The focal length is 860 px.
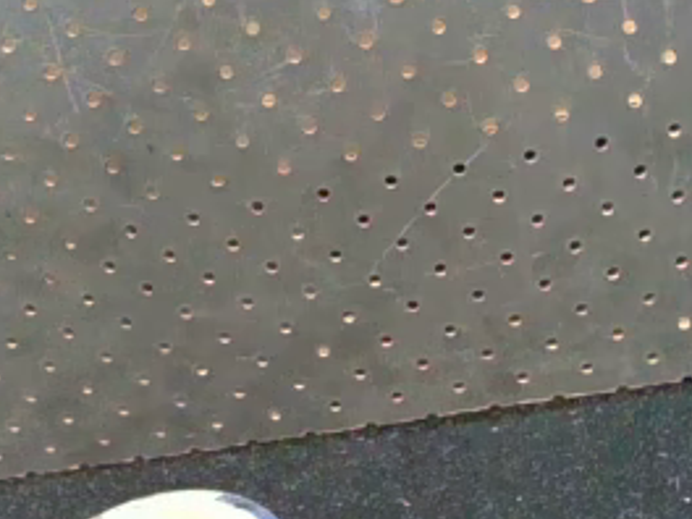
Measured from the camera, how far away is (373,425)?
36.0cm

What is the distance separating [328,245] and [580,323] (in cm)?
10.3

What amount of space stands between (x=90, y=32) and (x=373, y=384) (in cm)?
17.5

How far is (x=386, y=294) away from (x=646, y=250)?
98 mm

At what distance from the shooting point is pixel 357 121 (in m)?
0.317

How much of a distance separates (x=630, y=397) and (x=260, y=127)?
180mm

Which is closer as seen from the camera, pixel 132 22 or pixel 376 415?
pixel 132 22

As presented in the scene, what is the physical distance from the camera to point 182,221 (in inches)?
13.23

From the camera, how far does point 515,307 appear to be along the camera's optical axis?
0.338m

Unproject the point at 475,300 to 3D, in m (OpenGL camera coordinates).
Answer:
(0.050, -0.016, -0.339)

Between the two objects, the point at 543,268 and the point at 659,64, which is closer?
the point at 659,64

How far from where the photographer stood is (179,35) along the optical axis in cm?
31.1

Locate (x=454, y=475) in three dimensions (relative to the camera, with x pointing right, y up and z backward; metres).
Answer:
(0.041, -0.083, -0.326)

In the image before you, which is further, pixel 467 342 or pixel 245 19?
pixel 467 342

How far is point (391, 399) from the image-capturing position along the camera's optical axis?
35.6 cm

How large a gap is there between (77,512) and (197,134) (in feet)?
0.543

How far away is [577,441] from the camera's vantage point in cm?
32.9

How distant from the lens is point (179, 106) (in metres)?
0.320

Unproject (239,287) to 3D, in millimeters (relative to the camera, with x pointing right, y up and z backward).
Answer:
(-43, -11, -344)

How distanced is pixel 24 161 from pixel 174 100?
0.218 ft

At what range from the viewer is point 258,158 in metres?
0.324
